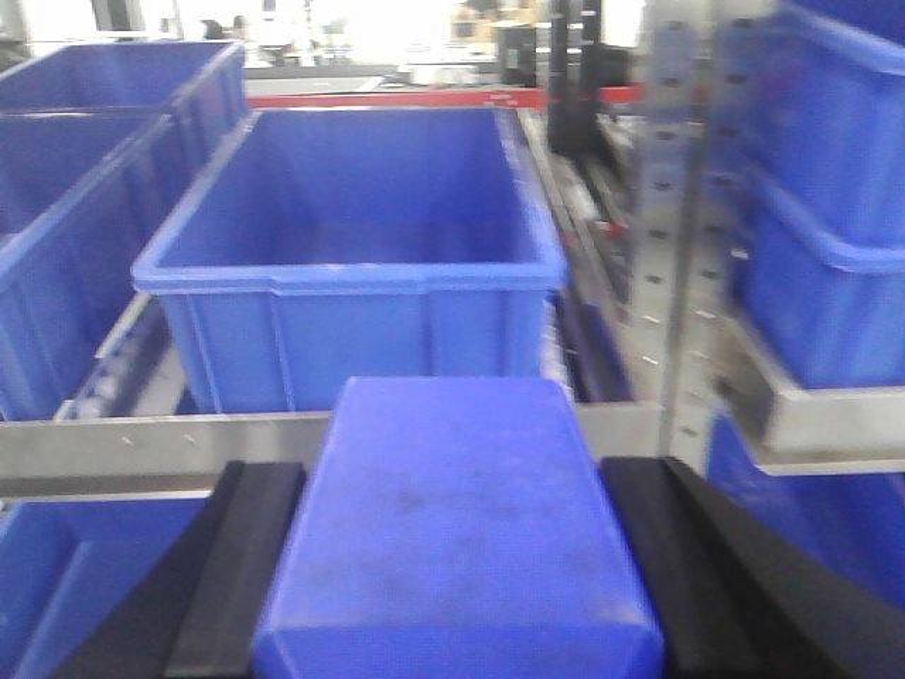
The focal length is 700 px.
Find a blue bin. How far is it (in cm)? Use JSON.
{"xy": [354, 241], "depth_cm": 107.9}
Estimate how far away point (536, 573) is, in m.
0.079
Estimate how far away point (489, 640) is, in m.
0.072
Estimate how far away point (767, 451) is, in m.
0.707
